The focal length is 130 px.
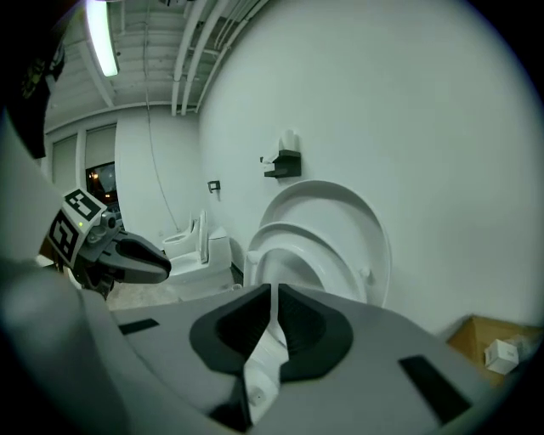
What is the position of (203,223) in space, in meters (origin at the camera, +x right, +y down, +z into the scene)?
(-0.590, 0.023, 0.994)

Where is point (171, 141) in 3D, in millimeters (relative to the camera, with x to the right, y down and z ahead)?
(-1864, -1447, 1732)

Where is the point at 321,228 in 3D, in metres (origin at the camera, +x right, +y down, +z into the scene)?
(0.109, 0.016, 0.284)

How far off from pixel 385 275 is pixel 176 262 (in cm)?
146.5

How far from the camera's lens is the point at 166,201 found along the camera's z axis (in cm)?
189.0

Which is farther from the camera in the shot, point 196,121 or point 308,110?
point 196,121

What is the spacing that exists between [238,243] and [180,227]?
1630 millimetres

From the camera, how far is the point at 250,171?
2.686 ft

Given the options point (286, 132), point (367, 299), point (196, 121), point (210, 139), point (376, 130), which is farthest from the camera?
point (196, 121)

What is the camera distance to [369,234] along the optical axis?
0.679 ft

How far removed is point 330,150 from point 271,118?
1.286 feet

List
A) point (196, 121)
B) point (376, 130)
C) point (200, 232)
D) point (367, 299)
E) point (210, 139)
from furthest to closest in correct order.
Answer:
point (196, 121)
point (210, 139)
point (200, 232)
point (376, 130)
point (367, 299)

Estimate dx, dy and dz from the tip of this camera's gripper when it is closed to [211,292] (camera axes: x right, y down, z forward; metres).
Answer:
(-0.622, 0.663, 1.005)

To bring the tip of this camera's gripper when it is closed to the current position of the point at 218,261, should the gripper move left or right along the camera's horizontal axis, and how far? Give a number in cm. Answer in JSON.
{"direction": "left", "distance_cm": 48.2}

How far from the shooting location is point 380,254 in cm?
18.5

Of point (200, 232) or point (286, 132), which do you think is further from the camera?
point (200, 232)

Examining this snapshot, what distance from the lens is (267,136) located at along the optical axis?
616 mm

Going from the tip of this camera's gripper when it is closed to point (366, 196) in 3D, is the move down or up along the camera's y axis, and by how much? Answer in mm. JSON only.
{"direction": "up", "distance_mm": 128}

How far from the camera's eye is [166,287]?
115.9cm

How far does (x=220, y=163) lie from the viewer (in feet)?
4.049

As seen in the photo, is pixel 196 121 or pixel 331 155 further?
pixel 196 121

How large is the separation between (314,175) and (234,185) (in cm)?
79.4

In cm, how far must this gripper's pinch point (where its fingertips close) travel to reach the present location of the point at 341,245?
20.8

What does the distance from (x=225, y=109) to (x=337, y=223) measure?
1398 mm

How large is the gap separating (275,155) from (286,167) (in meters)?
0.081

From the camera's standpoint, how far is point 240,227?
3.702 feet

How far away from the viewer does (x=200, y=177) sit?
2191 millimetres
